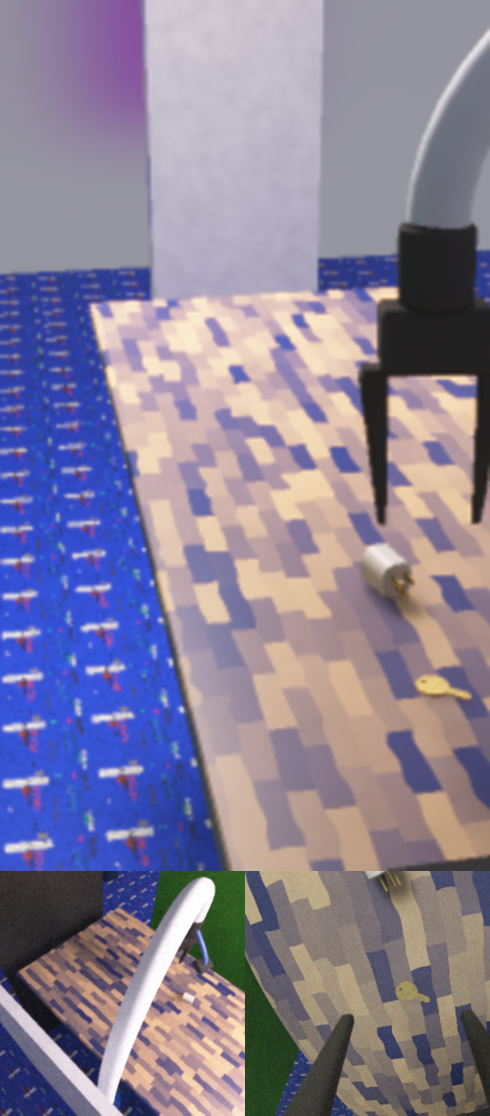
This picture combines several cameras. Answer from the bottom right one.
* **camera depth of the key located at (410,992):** 10.3 in
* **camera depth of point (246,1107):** 20.8 in
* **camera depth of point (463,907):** 7.9 in
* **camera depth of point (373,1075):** 14.7 in
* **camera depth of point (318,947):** 9.7 in
